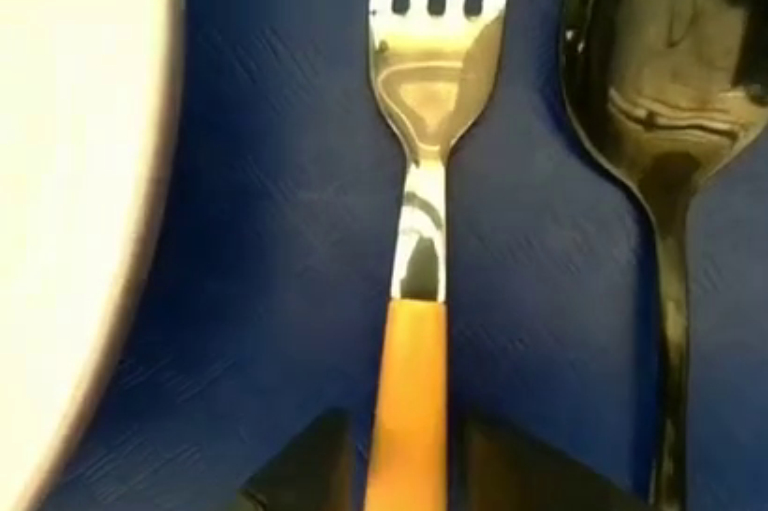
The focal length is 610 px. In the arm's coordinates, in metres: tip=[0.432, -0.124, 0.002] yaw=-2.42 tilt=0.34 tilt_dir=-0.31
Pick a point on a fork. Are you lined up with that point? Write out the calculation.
Fork: pixel (405, 350)
Going straight down, the gripper lands at: (415, 437)
Error right in the image ~ -0.001 m
Error up in the image ~ 0.016 m
Image right, in the arm's axes = (cos(yaw), sin(yaw)) = (cos(-2.42), sin(-2.42)) = (-0.751, -0.661)
Image up, in the arm's axes = (-sin(yaw), cos(yaw)) = (0.661, -0.751)
Move = error right * image right + error up * image up = -0.001 * (-0.751, -0.661) + 0.016 * (0.661, -0.751) = (0.011, -0.011) m
Goal = tip + move = (0.432, -0.124) + (0.011, -0.011) = (0.443, -0.135) m
Length of the move = sqrt(0.011**2 + (-0.011)**2) = 0.016 m
Lined up (within 0.02 m)? 0.016 < 0.02, so yes
